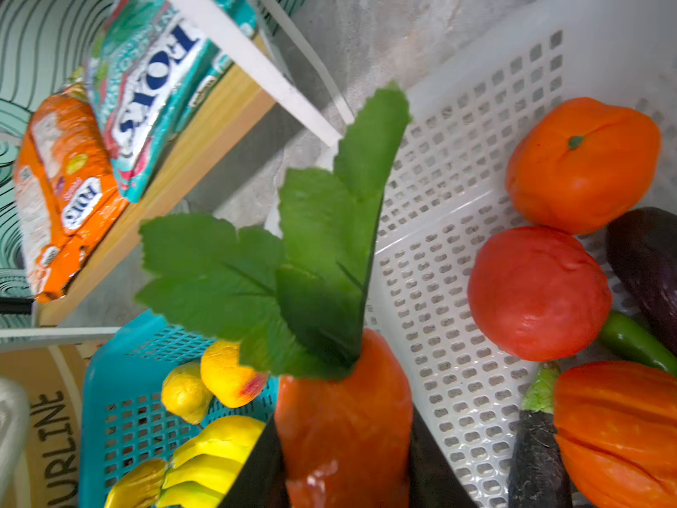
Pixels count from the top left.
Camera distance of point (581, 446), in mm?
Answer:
Somewhere near 133 mm.
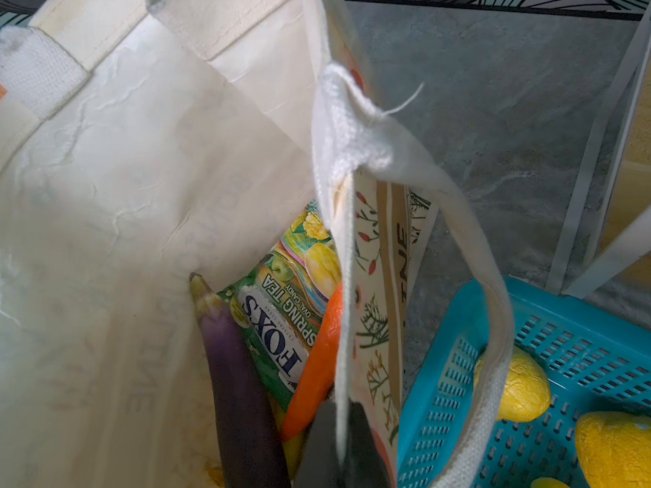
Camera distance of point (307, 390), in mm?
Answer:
Somewhere near 273 mm.
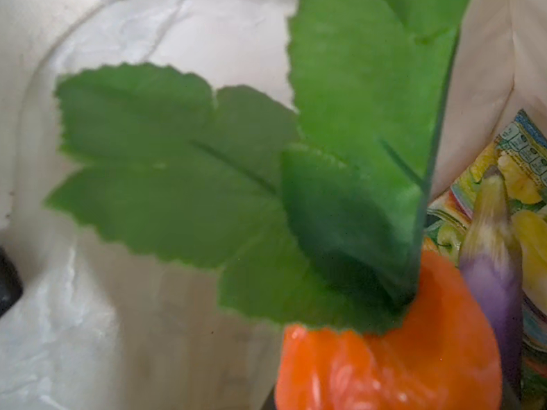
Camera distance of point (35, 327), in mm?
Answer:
Somewhere near 147 mm.
